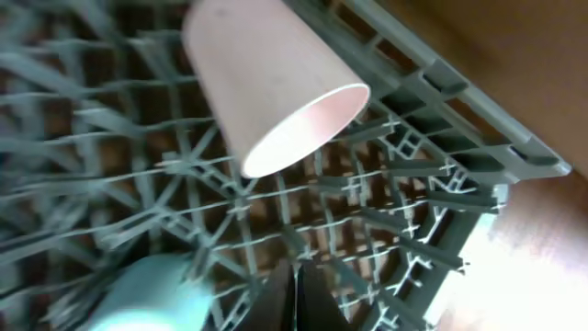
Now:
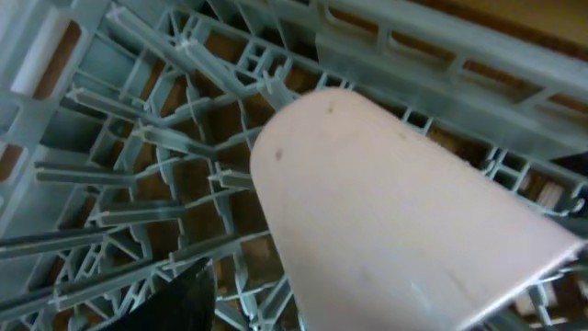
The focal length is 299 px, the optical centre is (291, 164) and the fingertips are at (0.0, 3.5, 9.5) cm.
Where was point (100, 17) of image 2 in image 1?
out of view
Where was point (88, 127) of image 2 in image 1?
out of view
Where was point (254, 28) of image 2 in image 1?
out of view
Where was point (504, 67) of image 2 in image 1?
[360, 13]
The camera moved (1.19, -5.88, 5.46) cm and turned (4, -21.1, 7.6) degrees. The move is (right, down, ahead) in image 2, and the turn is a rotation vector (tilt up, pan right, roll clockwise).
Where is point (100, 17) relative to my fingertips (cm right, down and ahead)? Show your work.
Same point in image 1: out of view, so can't triangulate
Depth ≈ 21.9 cm
Right of the camera ≈ -14.2 cm
Down from the camera ≈ -10.9 cm
From the fingertips = (right, down, depth) - fingertips = (-14.2, -10.9, 21.9) - (0.0, 3.5, 9.5) = (-14.2, -14.4, 12.4) cm
Between the fingers? no
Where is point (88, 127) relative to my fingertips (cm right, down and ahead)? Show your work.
Same point in image 1: out of view, so can't triangulate
Depth ≈ 24.9 cm
Right of the camera ≈ -17.1 cm
Down from the camera ≈ -3.1 cm
From the fingertips = (right, down, depth) - fingertips = (-17.1, -3.1, 24.9) - (0.0, 3.5, 9.5) = (-17.1, -6.6, 15.4) cm
Between the fingers? no
